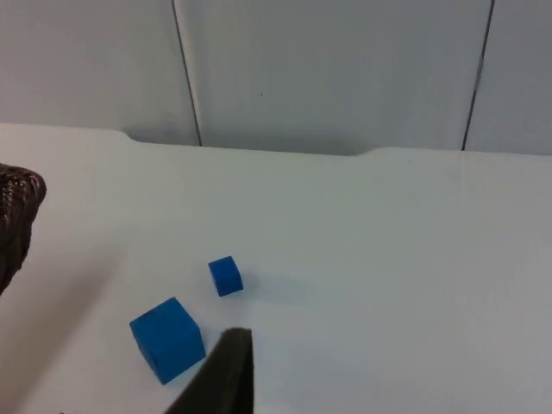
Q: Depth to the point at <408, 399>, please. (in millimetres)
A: 479
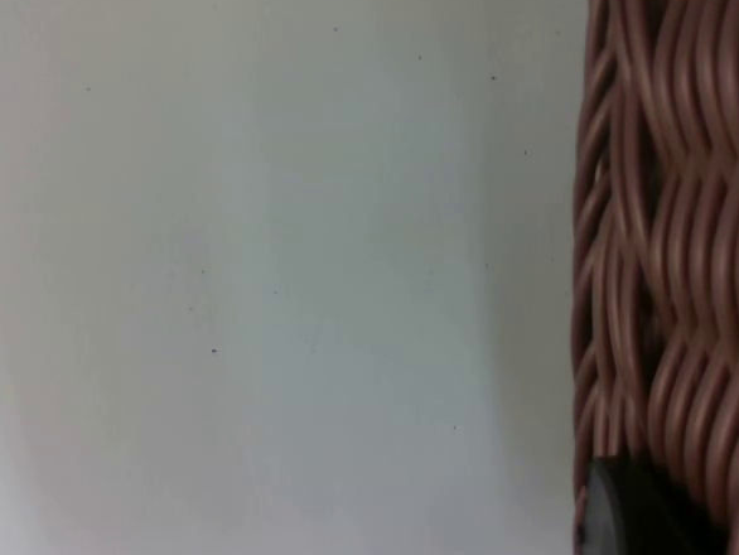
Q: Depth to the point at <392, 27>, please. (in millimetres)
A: 272
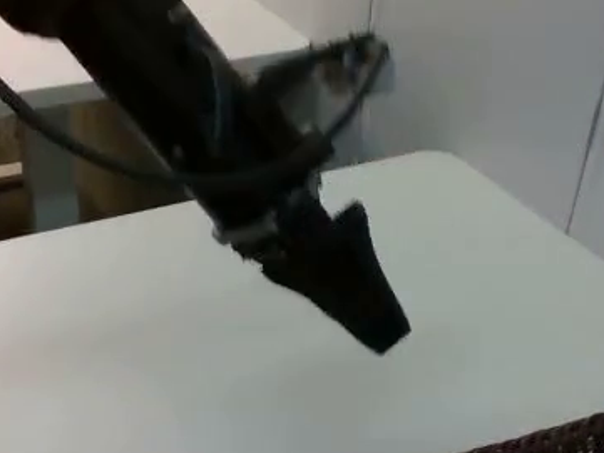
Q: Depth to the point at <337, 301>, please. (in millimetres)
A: 475
